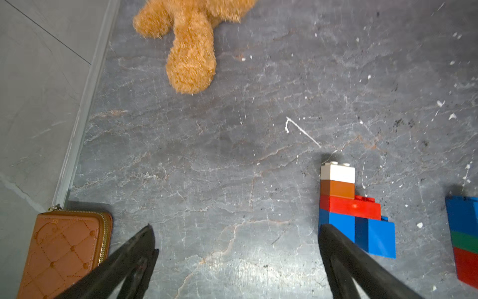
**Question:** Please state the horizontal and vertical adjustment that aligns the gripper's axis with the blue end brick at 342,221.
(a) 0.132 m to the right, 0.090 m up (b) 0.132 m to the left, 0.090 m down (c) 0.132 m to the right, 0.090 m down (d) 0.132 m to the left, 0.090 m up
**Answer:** (c)

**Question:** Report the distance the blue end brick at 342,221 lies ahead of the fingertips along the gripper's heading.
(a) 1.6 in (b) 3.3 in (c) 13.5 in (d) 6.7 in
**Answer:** (b)

